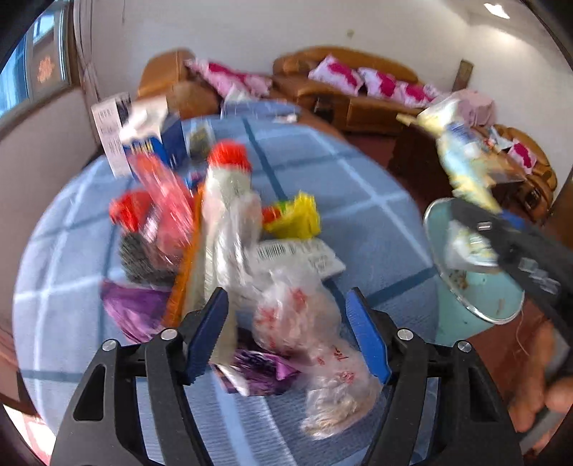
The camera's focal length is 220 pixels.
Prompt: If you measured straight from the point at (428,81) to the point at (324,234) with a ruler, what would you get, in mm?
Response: 4077 mm

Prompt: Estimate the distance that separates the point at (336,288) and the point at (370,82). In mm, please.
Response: 2439 mm

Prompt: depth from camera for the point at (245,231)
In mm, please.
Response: 141 mm

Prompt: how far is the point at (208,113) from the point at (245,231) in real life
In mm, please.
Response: 1079 mm

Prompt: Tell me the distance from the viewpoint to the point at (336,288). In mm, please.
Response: 174 mm

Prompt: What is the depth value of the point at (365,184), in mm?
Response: 267 mm

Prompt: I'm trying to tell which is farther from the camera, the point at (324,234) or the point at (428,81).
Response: the point at (428,81)

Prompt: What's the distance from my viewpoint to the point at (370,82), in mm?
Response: 1778 mm

